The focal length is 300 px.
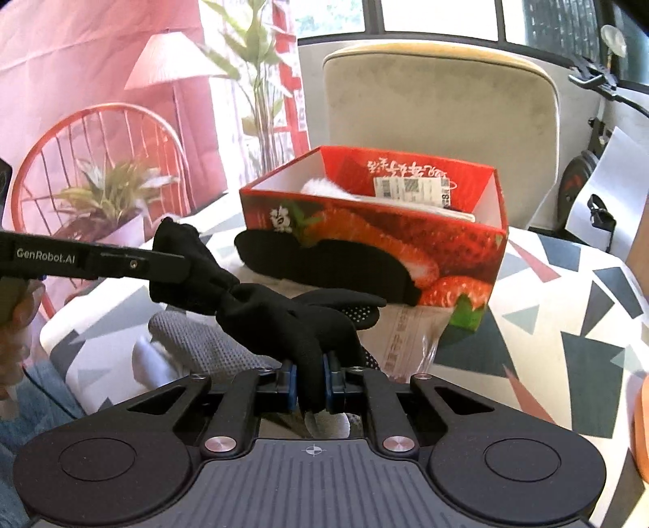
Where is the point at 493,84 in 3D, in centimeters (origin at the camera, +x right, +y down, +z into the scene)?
(26.6, -29.0, 30.7)

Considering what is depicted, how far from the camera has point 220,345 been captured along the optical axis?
0.881ft

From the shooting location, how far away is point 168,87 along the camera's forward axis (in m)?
0.495

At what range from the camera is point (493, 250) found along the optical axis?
24.0 centimetres

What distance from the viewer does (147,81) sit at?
1.462 feet

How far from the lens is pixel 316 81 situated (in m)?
1.461

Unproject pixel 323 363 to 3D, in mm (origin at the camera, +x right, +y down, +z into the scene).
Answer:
(5, 32, 120)

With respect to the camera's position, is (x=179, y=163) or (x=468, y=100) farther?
(x=179, y=163)

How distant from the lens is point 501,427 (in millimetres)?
55

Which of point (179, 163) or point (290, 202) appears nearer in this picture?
point (290, 202)

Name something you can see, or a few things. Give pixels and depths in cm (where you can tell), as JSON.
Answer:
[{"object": "potted plant", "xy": [106, 194], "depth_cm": 47.1}, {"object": "red wire chair", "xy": [102, 133]}]

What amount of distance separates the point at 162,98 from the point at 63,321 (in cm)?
47.9

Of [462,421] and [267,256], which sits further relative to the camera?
[267,256]

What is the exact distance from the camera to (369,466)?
0.164 feet

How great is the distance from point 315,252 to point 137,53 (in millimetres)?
553

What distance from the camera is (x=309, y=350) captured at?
0.125 metres

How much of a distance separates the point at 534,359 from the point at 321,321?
10.71 inches

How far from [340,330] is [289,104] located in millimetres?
912
